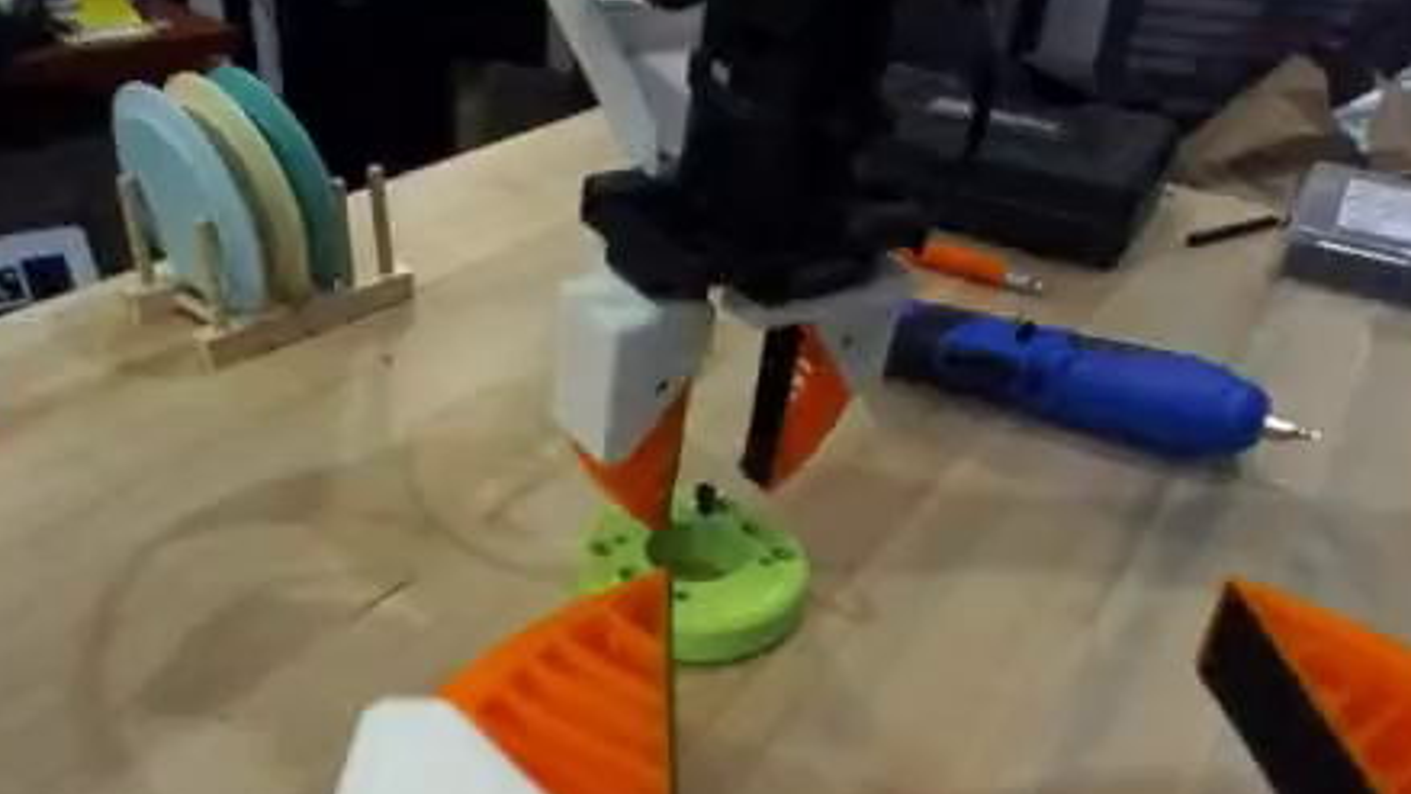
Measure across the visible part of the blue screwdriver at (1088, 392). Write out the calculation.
Actual span ≈ 4.3 cm
Edges: (1080, 427), (1102, 340)
Apparent span = √((1102 − 1080)² + (427 − 340)²) = 90 px
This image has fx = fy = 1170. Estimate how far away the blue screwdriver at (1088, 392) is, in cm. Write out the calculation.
Distance = focal length × actual span / apparent span = 1170 × 4.3 / 90 = 55.9 cm
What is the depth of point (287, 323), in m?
0.602
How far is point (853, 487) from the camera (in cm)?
53.2
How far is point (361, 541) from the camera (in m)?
0.475
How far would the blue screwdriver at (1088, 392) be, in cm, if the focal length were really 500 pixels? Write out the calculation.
Distance = focal length × actual span / apparent span = 500 × 4.3 / 90 = 23.9 cm
